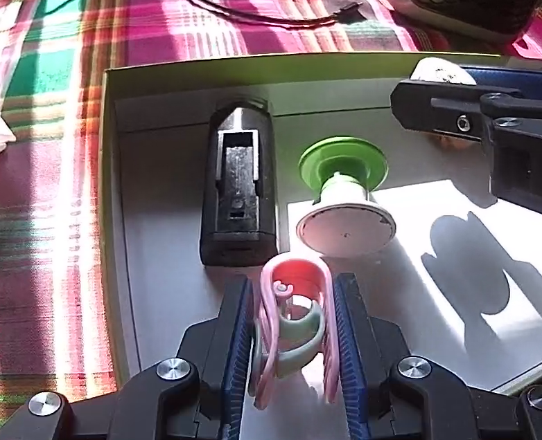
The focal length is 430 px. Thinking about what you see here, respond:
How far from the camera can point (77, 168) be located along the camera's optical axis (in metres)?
0.164

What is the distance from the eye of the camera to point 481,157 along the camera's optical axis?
19.5cm

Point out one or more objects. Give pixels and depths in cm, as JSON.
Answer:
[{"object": "pink clip", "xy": [281, 307], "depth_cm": 12.1}, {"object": "black block", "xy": [237, 185], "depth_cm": 14.3}]

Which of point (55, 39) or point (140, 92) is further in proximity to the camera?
point (55, 39)

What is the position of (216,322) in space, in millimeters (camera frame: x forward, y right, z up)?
(97, -13, -24)

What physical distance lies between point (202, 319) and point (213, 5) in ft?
0.626

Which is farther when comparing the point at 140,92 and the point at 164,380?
the point at 140,92

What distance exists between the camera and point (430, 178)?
0.183m

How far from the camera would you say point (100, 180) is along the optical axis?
0.120 metres

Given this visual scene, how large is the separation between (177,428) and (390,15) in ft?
0.928

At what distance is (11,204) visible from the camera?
0.151 m

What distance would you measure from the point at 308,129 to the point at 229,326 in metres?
0.117

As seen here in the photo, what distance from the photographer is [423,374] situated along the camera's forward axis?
0.248 feet

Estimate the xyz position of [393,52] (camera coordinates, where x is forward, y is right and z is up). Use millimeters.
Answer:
(175, 55, 74)

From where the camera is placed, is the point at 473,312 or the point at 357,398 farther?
the point at 473,312

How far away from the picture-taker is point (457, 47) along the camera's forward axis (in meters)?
0.253

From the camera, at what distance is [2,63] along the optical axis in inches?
7.64
